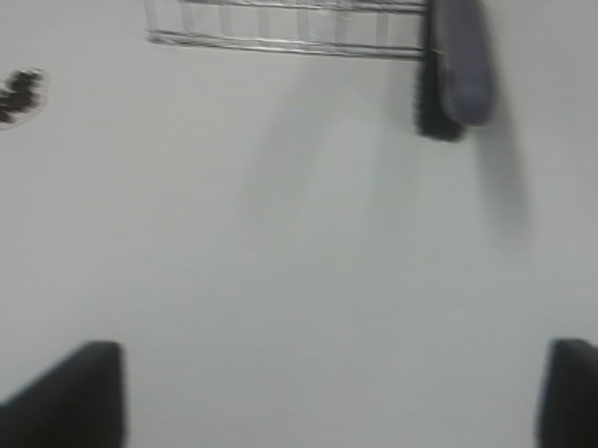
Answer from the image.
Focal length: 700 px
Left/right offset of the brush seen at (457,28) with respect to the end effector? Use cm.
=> 8.5 centimeters right
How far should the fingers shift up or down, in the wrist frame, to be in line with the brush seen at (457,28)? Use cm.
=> 2.0 centimeters up
